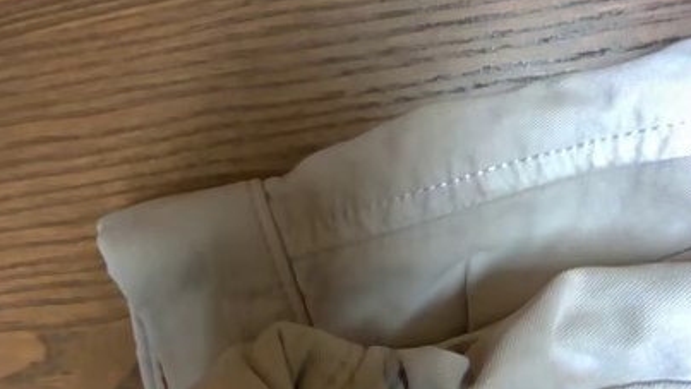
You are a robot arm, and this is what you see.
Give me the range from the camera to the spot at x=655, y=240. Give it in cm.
Approx. 13.2 cm
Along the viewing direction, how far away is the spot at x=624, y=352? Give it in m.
Approx. 0.130 m
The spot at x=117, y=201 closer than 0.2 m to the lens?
Yes
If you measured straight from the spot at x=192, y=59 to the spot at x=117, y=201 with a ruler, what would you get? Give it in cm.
Approx. 4.2 cm
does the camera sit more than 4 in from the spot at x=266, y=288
Yes
